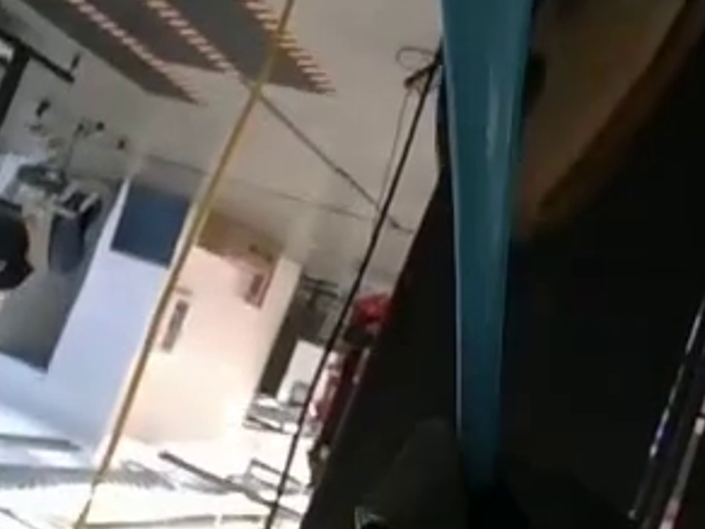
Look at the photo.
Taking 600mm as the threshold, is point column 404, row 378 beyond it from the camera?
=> yes
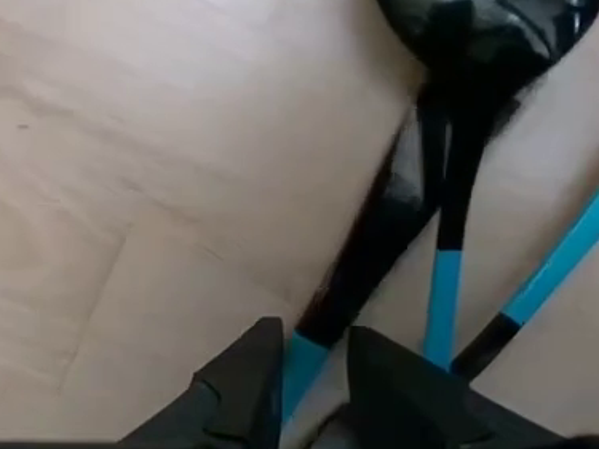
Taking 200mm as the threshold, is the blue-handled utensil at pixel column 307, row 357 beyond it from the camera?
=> no
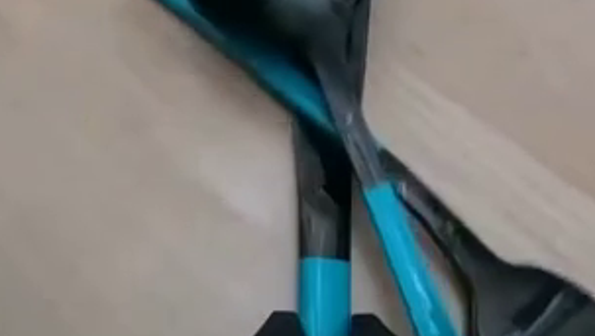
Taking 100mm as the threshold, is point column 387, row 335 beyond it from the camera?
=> no
